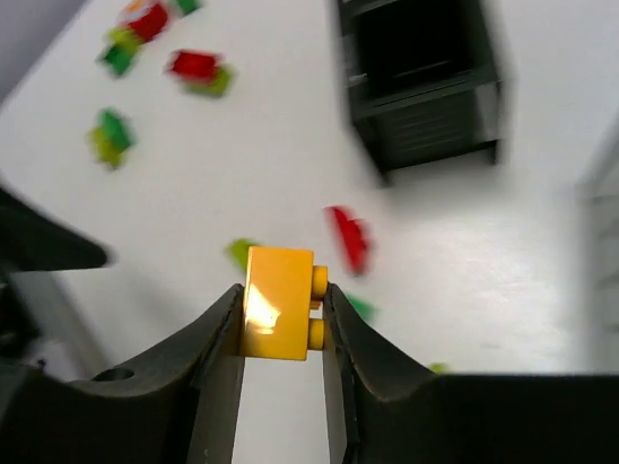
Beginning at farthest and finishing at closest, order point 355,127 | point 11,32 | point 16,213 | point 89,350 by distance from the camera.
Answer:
point 11,32
point 89,350
point 355,127
point 16,213

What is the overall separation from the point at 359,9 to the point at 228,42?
27.2cm

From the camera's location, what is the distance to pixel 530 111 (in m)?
0.395

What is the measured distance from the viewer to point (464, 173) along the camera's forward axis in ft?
1.314

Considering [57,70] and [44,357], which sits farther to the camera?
[57,70]

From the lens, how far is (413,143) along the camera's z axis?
0.365m

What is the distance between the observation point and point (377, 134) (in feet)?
1.117

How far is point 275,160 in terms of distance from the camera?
0.479 meters

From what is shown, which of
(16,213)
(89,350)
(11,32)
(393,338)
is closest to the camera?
(16,213)

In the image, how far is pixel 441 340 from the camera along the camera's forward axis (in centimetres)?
36.8

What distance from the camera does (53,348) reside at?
51.6 centimetres

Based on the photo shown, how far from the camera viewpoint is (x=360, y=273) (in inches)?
16.10

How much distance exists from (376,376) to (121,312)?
0.485 metres

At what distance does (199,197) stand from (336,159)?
164 mm

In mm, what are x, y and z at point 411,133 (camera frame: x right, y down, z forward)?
(79, -75, 343)

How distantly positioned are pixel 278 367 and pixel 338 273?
0.105 m

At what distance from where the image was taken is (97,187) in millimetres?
568

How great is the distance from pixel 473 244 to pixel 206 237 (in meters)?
0.275

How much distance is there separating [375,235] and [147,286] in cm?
26.4

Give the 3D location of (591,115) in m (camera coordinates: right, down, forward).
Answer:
(0.238, -0.098, 0.375)

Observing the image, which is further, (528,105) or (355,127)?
(528,105)

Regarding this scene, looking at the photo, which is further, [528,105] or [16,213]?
[528,105]

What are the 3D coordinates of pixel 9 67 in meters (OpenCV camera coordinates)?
(-0.475, -0.261, 0.695)
